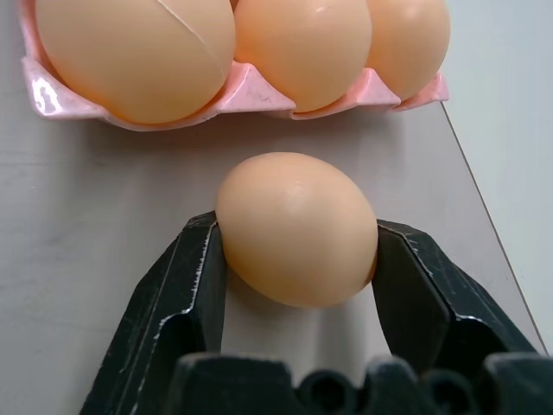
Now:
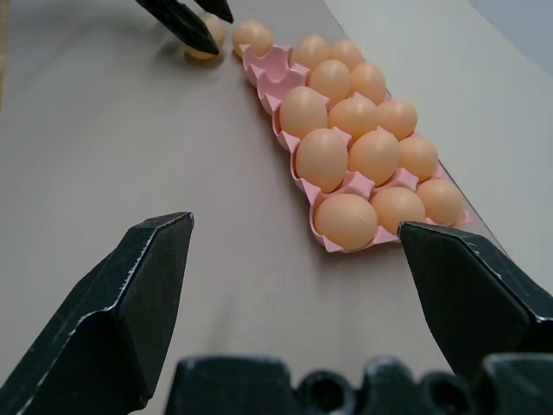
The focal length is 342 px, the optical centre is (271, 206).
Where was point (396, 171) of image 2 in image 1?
out of view
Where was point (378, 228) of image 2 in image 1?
[240, 71]
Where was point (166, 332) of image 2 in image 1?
on the gripper
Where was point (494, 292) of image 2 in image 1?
on the gripper
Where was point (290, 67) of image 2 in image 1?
out of view
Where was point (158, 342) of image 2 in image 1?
on the gripper
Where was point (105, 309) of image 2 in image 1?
on the gripper
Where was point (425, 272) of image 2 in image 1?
on the gripper
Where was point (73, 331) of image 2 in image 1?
on the gripper
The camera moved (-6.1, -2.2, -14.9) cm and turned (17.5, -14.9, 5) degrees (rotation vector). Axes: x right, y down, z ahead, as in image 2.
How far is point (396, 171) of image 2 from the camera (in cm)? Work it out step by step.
Same point in image 1: out of view, so can't triangulate
Estimated depth ≈ 27.5 cm
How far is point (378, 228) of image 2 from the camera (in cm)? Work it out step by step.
Same point in image 1: (240, 71)
Lens distortion: small
Without the rotation = (240, 71) rotated by (-17.5, 14.9, -5) degrees = (323, 181)
Disparity in x = 323 - 378 = -55 px
Pixels from centre = 323 - 271 = 52 px
Depth = (focal length * move right - pixels from centre * move ahead) / disparity = (342 * (-6.1) - 52 * (-14.9)) / (-55) = (-2086.2 - (-774.8)) / (-55) = -1311.4 / (-55) = 23.8 cm
